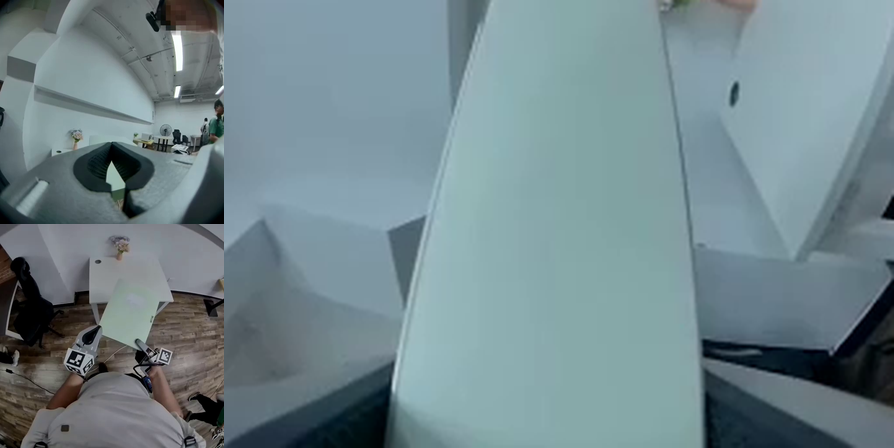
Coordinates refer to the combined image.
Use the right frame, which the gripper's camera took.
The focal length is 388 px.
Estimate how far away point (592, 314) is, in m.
0.10
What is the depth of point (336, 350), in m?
2.01
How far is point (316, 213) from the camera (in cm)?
108.5
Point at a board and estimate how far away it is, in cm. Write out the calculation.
Pixel: (551, 218)
Opposite edges: (424, 240), (691, 240)
Size in the image = 691 - 424 = 267 px
Actual size ≈ 7.4 cm
Distance = focal length * actual size / size in the image = 388 * 7.4 / 267 = 10.8 cm
